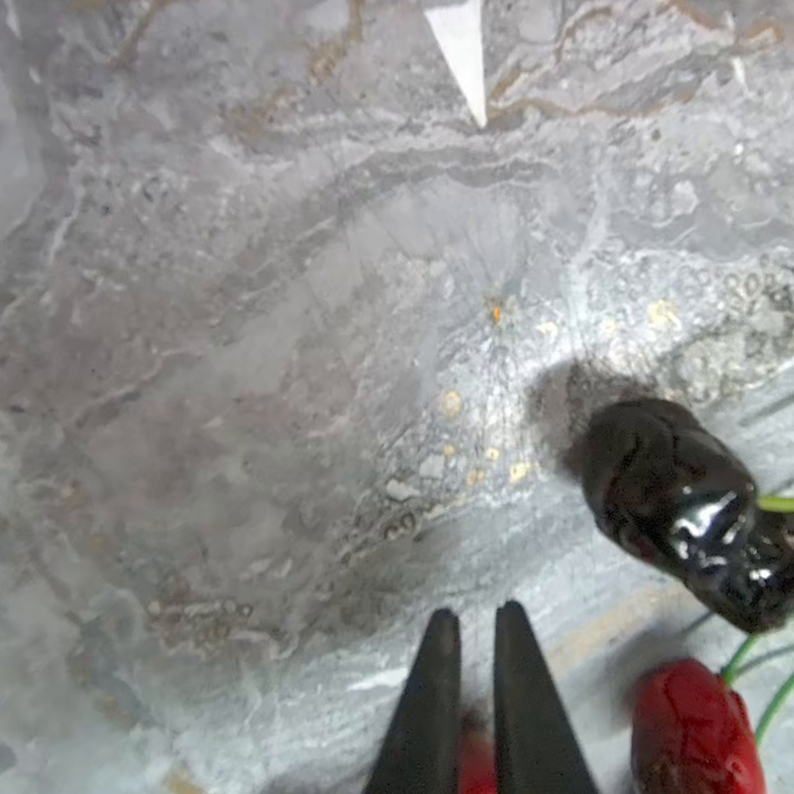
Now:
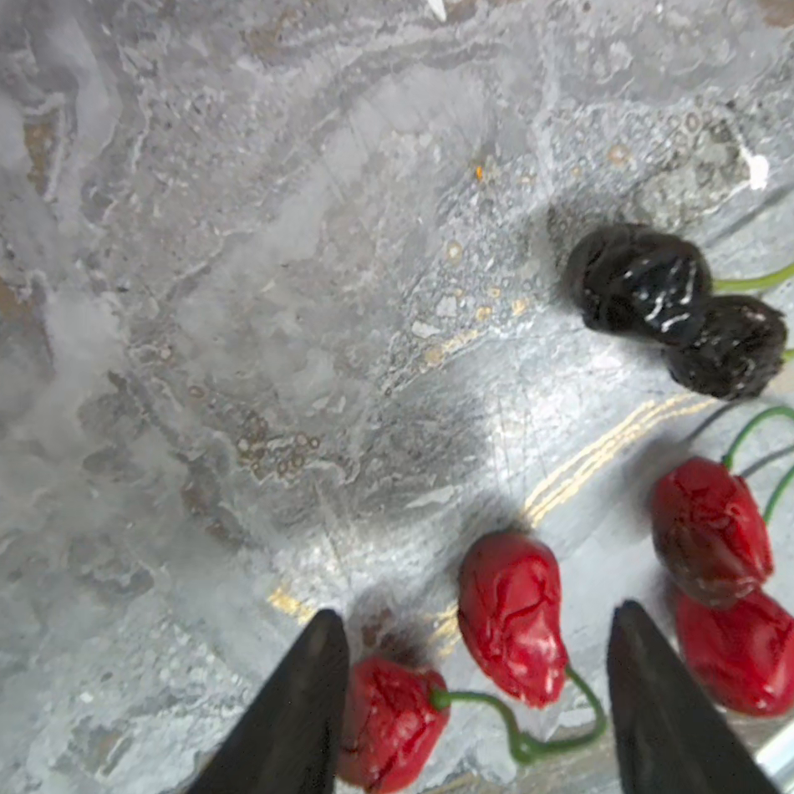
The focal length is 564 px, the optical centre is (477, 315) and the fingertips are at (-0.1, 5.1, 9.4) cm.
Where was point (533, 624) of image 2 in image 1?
out of view
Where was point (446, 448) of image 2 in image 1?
[406, 626]
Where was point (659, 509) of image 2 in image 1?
[642, 719]
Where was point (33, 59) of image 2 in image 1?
out of view
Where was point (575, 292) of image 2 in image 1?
[590, 481]
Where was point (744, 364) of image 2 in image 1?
[776, 601]
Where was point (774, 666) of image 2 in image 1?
out of view
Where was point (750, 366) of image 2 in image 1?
[783, 602]
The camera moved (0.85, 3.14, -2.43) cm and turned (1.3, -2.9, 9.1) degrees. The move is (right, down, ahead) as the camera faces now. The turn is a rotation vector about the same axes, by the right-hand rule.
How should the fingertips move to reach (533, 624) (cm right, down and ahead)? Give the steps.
Same point in image 1: out of view, so can't triangulate
Depth by eye ≈ 12.1 cm
Right of the camera ≈ 1.2 cm
Down from the camera ≈ 6.2 cm
From the fingertips = (right, down, depth) - fingertips = (1.2, 6.2, 12.1) - (-0.1, 5.1, 9.4) = (1.3, 1.1, 2.7) cm
Is that point where the fingertips would close? no
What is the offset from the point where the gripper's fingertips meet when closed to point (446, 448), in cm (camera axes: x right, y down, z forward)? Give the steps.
Same point in image 1: (406, 626)
Lens distortion: small
With the camera's turn undone = (406, 626) rotated by (-1.3, 2.9, -9.1) degrees = (485, 647)
Parallax in y = 647 - 448 = 199 px
Pixels from centre = 647 - 315 = 332 px
Depth = (focal length · move down - pixels from centre · move ahead) / parallax = (564 · 3.14 - 332 · (-2.43)) / 199 = (1770.96 - (-806.76)) / 199 = 2577.72 / 199 = 13.0 cm
Right of the camera ≈ -0.7 cm
Down from the camera ≈ 2.9 cm
From the fingertips = (right, down, depth) - fingertips = (-0.7, 2.9, 13.0) - (-0.1, 5.1, 9.4) = (-0.6, -2.2, 3.6) cm
Is that point where the fingertips would close? no
